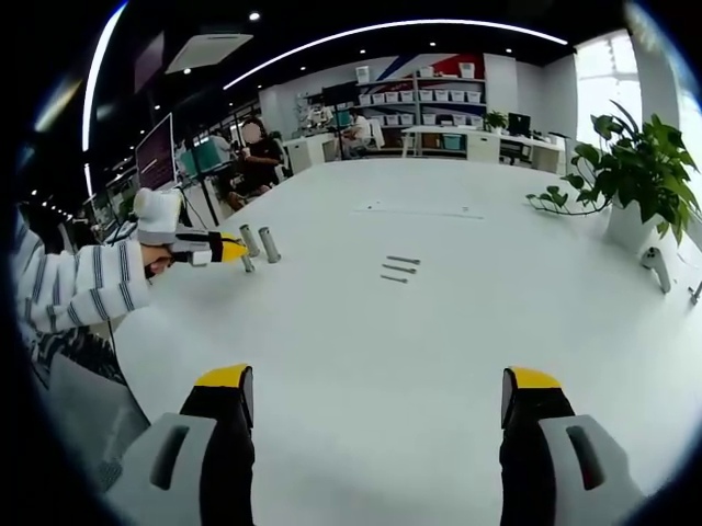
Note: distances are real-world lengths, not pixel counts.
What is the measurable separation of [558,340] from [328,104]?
410.8 centimetres

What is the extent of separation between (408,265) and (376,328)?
123mm

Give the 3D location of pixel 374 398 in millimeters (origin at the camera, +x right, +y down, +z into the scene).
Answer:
(7, 121, 193)

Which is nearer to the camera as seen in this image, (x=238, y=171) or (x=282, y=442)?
(x=282, y=442)

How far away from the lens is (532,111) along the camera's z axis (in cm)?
307.8

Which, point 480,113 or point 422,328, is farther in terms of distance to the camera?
point 480,113

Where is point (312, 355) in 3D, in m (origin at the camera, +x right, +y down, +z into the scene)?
(-0.060, 0.096, 0.238)

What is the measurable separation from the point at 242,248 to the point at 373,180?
51.5cm

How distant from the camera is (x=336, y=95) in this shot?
2992 mm

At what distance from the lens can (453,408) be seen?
0.563 feet

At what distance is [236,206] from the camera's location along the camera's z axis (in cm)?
208.6

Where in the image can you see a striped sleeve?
[77, 286]

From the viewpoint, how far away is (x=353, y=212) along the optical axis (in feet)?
1.736

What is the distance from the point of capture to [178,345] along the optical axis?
0.835 ft

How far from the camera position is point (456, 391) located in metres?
0.184

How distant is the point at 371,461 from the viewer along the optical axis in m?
0.143

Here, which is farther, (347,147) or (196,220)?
(347,147)

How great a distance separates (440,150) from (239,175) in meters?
3.810
